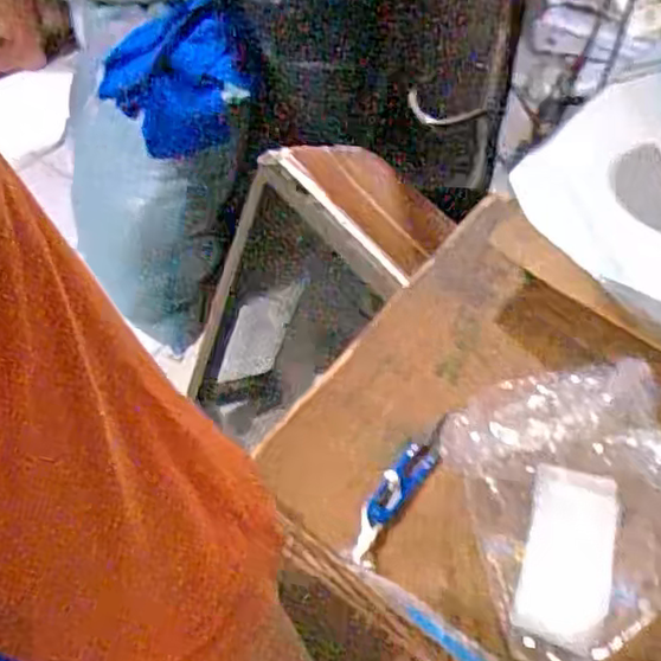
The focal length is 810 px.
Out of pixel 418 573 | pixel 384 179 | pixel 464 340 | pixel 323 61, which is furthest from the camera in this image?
pixel 323 61

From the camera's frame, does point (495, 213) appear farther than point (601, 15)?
No

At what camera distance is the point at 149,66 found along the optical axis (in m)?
1.531

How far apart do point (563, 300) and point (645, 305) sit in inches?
2.78

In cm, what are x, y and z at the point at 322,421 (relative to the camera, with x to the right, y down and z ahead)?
(-0.8, 8.4, 75.9)

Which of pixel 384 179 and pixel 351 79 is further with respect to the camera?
pixel 351 79

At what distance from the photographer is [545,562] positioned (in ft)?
2.126

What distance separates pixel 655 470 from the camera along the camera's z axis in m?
0.638

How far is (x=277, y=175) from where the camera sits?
4.087ft

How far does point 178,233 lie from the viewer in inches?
63.77

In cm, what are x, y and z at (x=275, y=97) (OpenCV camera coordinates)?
(-10.6, -45.0, 153.1)

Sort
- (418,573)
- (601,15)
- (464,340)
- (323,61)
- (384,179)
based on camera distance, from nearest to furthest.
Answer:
(418,573)
(464,340)
(601,15)
(384,179)
(323,61)

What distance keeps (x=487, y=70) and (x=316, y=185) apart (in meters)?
0.593

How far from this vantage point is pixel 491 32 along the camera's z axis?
155.9cm

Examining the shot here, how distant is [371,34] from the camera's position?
1643mm

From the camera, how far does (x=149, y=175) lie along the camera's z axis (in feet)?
5.240

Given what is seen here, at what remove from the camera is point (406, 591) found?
639 millimetres

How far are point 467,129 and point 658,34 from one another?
2.346ft

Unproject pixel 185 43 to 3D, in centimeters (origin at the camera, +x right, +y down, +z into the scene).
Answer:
(-27.6, -54.7, 149.4)

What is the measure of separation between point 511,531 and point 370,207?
74.2 centimetres

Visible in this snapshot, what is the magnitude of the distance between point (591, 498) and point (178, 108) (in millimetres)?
1155

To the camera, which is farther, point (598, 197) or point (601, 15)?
point (601, 15)

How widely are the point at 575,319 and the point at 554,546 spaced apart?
21.6 cm
